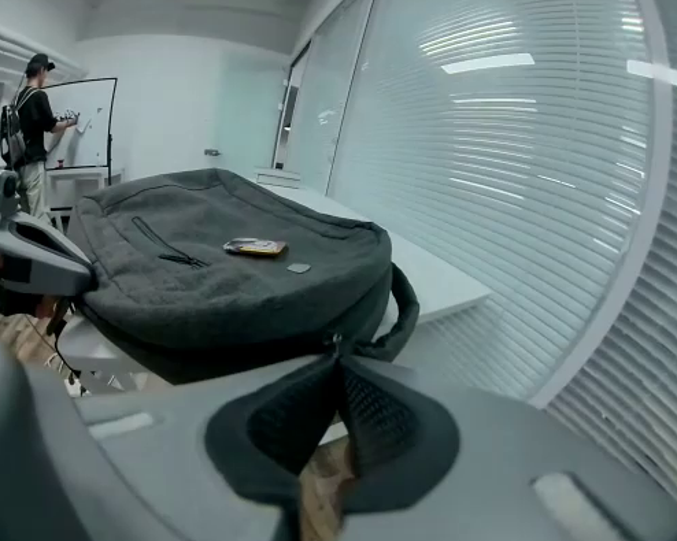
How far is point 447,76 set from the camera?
41.2 centimetres

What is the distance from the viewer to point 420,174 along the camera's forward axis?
0.56 meters

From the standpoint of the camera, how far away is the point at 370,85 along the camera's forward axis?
2.300 ft

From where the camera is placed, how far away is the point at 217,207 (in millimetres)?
292

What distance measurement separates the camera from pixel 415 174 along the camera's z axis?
571 millimetres

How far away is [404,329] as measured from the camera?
0.514 feet

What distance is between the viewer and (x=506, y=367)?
368mm

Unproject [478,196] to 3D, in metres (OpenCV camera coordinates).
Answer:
(0.333, -0.170, 0.414)

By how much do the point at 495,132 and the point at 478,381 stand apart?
1.950 feet

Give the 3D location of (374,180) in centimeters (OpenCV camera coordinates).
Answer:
(13.9, -34.3, 73.5)

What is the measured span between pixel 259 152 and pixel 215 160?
60.2 centimetres

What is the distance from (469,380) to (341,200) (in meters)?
0.85

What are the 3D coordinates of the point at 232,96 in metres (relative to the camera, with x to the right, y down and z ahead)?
(-1.364, -2.184, 1.935)

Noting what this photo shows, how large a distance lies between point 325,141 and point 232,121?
2026mm

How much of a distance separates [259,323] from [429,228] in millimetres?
554

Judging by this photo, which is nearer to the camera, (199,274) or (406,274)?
(199,274)

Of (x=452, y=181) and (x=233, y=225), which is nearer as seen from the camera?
(x=233, y=225)

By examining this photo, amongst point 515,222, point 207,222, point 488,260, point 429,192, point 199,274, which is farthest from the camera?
point 429,192

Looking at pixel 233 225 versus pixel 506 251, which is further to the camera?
pixel 506 251

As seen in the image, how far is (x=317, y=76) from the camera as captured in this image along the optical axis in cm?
120.8

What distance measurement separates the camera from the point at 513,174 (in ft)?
1.11

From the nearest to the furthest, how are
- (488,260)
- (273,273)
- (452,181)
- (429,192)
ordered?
(273,273) → (488,260) → (452,181) → (429,192)

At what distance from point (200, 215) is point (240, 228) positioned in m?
0.06
